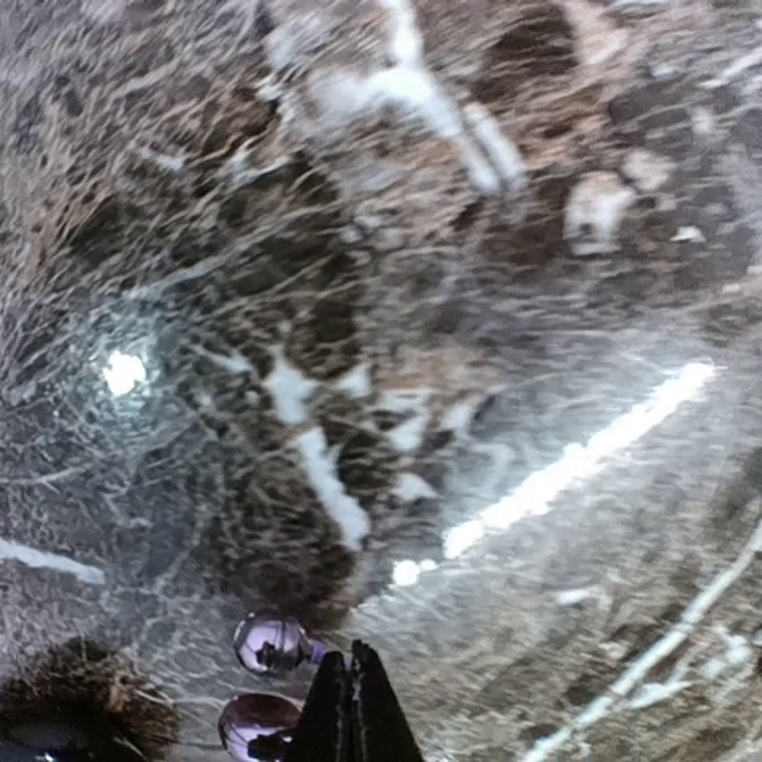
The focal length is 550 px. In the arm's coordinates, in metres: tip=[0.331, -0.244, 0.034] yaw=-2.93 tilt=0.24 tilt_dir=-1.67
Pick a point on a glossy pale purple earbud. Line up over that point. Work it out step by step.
Glossy pale purple earbud: pixel (273, 643)
Going straight down, the gripper lands at: (346, 625)
Gap right in the image ≈ -0.015 m
Gap up in the image ≈ 0.000 m
Image right, in the arm's axes = (cos(yaw), sin(yaw)) = (cos(-2.93), sin(-2.93)) = (-0.978, -0.210)
Image up, in the arm's axes = (-sin(yaw), cos(yaw)) = (0.210, -0.978)
Move = gap right × image right + gap up × image up = -0.015 × (-0.978, -0.210) + 0.000 × (0.210, -0.978) = (0.015, 0.003) m
New position = tip + move = (0.331, -0.244) + (0.015, 0.003) = (0.346, -0.241) m
Length of the move = √(0.015² + 0.003²) = 0.015 m
Lined up before the move (within 0.02 m)? 0.015 < 0.02, so yes
